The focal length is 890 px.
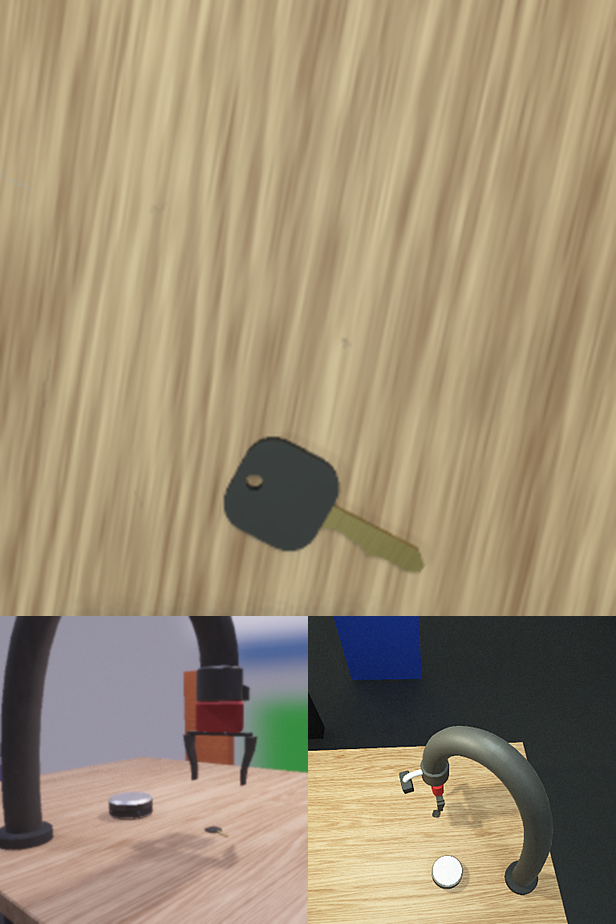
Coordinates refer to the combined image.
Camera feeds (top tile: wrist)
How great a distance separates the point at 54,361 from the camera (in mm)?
208

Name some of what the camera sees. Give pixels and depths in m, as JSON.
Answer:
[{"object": "key", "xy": [303, 504], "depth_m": 0.210}]

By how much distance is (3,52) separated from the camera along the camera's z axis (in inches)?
7.85

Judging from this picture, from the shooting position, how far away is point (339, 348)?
209 mm

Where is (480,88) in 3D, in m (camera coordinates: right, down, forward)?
(0.038, -0.049, 0.201)

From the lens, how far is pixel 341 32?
20.0 cm

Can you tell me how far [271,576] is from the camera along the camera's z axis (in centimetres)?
21.6

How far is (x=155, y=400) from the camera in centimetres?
21.0

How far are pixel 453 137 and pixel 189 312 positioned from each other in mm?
72

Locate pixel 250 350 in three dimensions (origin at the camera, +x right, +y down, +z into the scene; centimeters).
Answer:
(-1.4, 1.0, 20.9)

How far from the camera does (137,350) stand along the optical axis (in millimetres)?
208

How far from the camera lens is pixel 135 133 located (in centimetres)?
20.2
